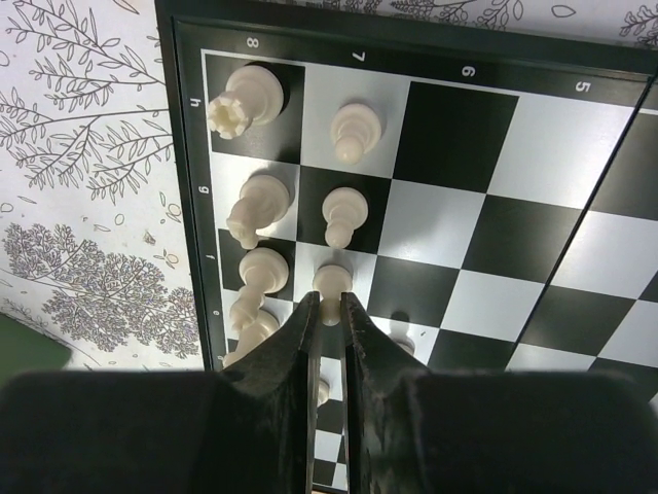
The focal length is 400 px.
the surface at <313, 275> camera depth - 6 in
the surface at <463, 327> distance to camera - 7 in
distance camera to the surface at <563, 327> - 6 in
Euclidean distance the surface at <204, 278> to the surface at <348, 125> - 4 in
